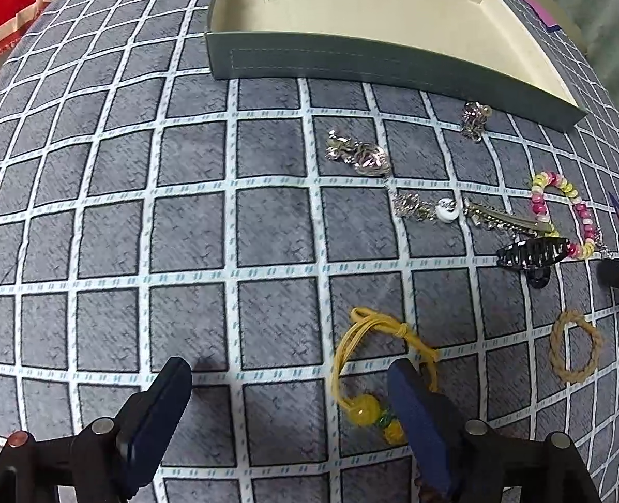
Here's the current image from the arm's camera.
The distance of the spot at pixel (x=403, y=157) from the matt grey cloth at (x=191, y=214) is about 11.4cm.
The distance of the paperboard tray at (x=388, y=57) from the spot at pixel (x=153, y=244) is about 16.4cm.
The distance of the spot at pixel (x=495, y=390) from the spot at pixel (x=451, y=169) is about 12.4cm.
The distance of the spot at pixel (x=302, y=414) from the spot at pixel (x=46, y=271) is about 14.9cm.
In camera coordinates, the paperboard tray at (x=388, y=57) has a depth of 15.8cm.
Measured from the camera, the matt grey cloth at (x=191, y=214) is 14.3cm away.
